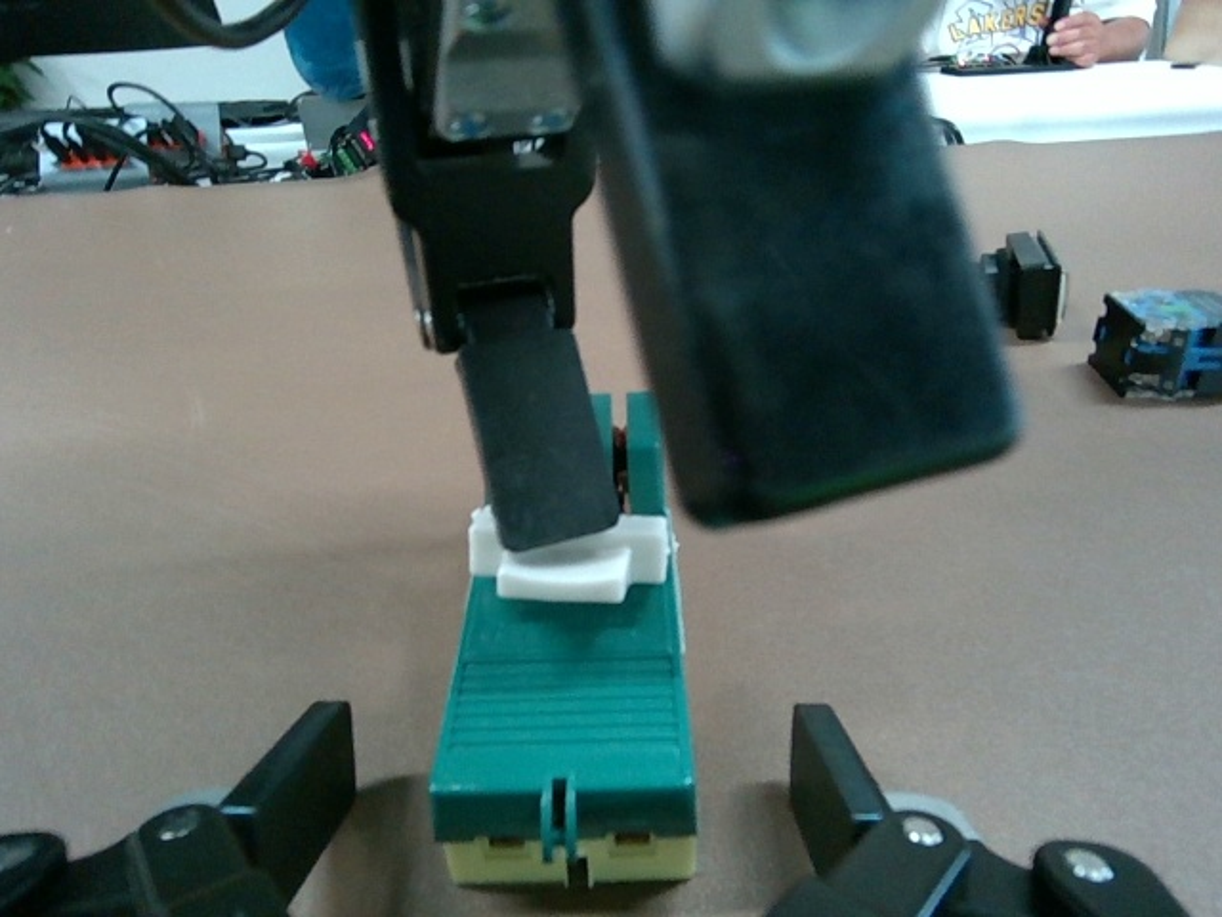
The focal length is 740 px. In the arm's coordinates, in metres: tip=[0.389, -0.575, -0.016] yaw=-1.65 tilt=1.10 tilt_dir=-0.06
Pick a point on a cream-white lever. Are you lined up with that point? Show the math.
Cream-white lever: pixel (573, 566)
Going straight down, the gripper lands at: (570, 746)
Gap right in the image ≈ 0.005 m
Gap up in the image ≈ 0.002 m
Image right, in the arm's axes = (cos(yaw), sin(yaw)) = (cos(-1.65), sin(-1.65)) = (-0.079, -0.997)
Image up, in the arm's axes = (-sin(yaw), cos(yaw)) = (0.997, -0.079)
Move = gap right × image right + gap up × image up = 0.005 × (-0.079, -0.997) + 0.002 × (0.997, -0.079) = (0.002, -0.005) m
Goal = tip + move = (0.389, -0.575) + (0.002, -0.005) = (0.391, -0.580) m
Distance to move = √(0.002² + (-0.005)²) = 0.005 m
Lined up (within 0.02 m)? 0.005 < 0.02, so yes
